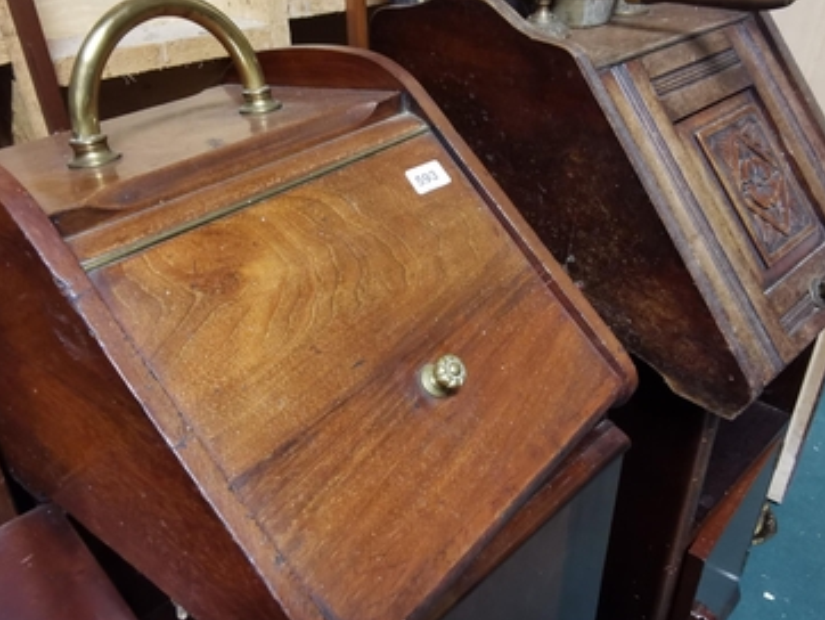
**Question:** How far from the camera would you say the wooden slanted front panel at (352,363) is?
**Answer:** roughly 68.7cm

**Question:** Work out how far the point at (233,461) is from the camera's viewpoint.
**Answer:** roughly 61.9cm

**Question:** What distance separates the carved front panel at (757,181) from the camera?
**Answer:** roughly 95.8cm

**Question:** Please report how much more distance separates the camera from the point at (76,1) than from the point at (240,181).
**Answer:** roughly 24.1cm

**Question:** How far would I have to move to get from the carved front panel at (757,181) to the wooden slanted front panel at (352,363) in a straight line?
**Answer:** roughly 52.1cm

**Question:** Let me know the depth of the brass carrying handle at (110,39).
**Answer:** roughly 69.3cm

**Question:** What's the range from the camera to the point at (244,183)?
**Answer:** roughly 71.1cm

**Question:** How far off is the point at (233,461) from the brass carrying handle at (110,39)?
**Answer:** roughly 32.9cm

